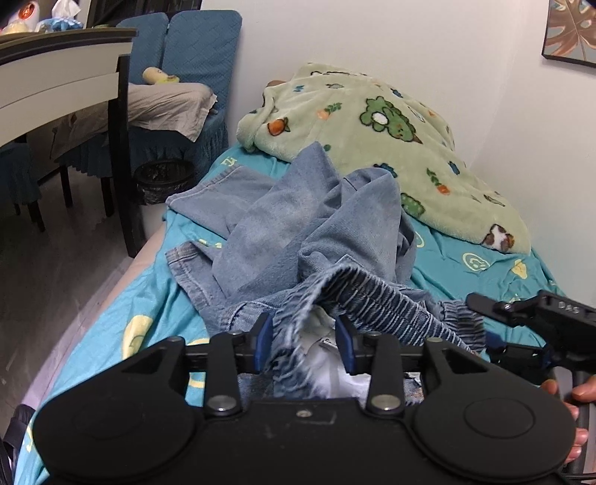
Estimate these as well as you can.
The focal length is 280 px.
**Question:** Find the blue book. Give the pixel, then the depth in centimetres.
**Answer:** I don't see any blue book in this image.

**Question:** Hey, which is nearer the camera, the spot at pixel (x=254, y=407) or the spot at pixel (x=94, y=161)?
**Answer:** The spot at pixel (x=254, y=407).

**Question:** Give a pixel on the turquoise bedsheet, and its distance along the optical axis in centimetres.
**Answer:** (x=465, y=269), 50cm

